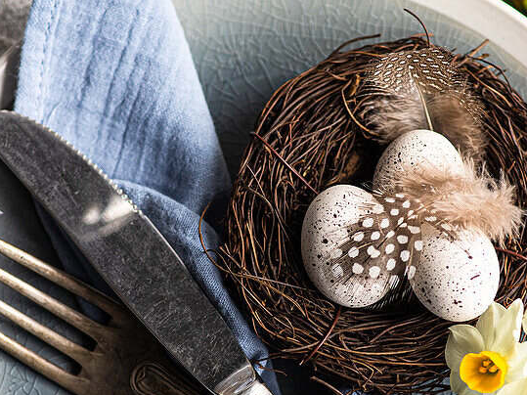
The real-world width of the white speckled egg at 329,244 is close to 2.4 cm.
